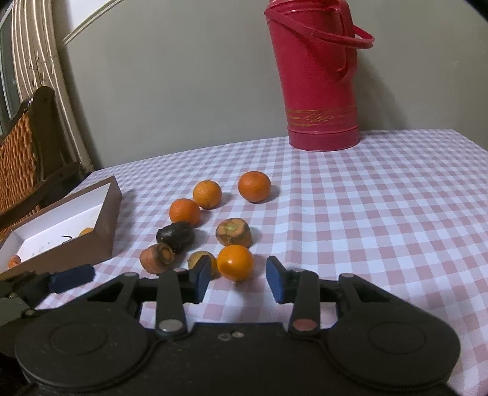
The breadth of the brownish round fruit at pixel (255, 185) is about 0.041 metres.
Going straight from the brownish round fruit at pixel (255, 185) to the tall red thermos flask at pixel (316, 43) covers 0.265 metres.
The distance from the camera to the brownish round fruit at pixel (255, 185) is 0.277 metres.
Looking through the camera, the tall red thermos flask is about 0.286 metres away.
